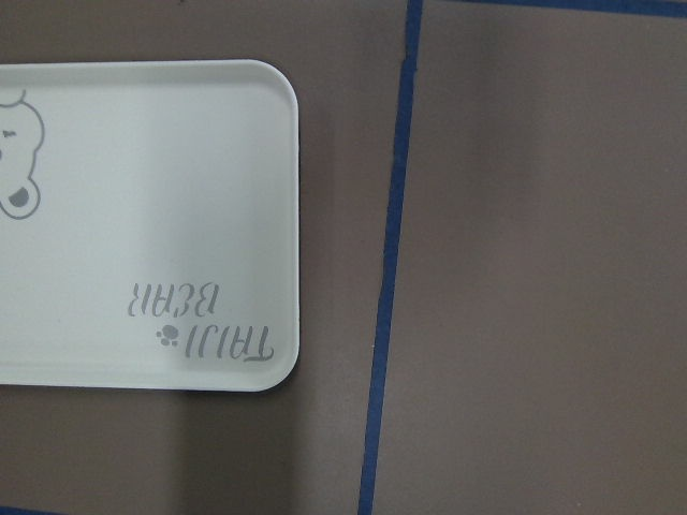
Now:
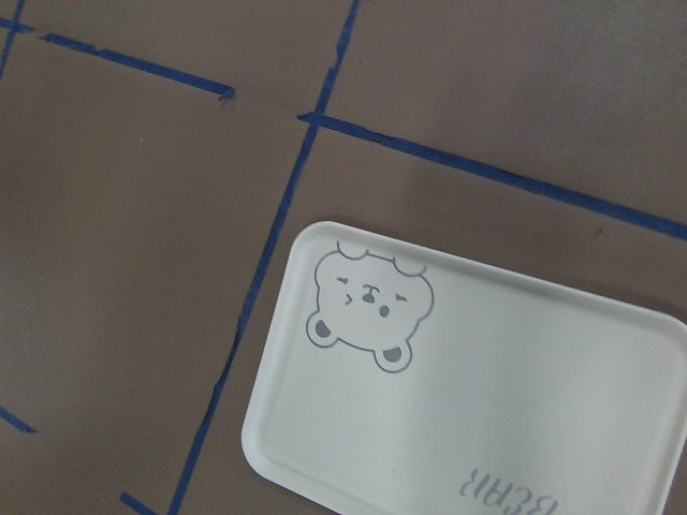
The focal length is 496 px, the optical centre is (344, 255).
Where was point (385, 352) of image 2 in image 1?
[11, 198]
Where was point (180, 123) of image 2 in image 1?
out of view
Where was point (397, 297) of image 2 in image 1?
[5, 134]
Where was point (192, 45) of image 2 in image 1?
out of view
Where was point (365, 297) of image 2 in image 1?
out of view
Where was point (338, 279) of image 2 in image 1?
out of view
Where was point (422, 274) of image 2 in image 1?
[23, 99]
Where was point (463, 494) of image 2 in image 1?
[132, 314]
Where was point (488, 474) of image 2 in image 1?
[149, 284]
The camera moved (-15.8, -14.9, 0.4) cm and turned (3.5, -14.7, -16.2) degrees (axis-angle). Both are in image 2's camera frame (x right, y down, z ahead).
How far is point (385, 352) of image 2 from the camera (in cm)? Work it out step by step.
Match in image 1: (11, 198)
Lens distortion: small
Without the rotation = (11, 198) rotated by (-3.5, 14.7, 16.2) degrees = (193, 170)
Disparity in x = 193 − 385 = -192 px
Pixels from centre = 193 − 344 = -151 px
Depth = (focal length × move right − pixels from centre × move ahead) ÷ disparity = (496 × (-15.8) − (-151) × 0.4) ÷ (-192) = (-7836.8 − (-60.4)) ÷ (-192) = -7776.4 ÷ (-192) = 40.5 cm
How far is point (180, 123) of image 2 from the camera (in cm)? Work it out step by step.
Match in image 1: out of view, so can't triangulate
Depth by eye ≈ 48.0 cm
